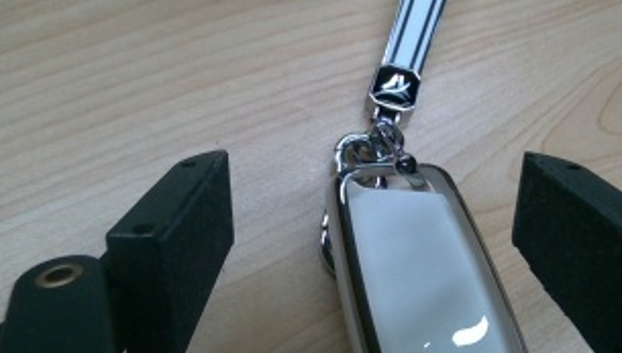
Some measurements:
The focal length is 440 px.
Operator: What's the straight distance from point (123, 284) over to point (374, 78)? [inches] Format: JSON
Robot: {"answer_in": 4.2}
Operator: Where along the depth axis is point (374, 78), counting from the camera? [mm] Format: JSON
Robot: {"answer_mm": 149}
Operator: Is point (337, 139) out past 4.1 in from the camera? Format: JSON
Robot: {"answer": true}
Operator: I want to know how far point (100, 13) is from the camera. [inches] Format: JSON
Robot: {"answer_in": 6.5}
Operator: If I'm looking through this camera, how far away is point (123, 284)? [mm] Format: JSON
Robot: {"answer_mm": 69}
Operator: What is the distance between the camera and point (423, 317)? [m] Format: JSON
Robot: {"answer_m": 0.094}
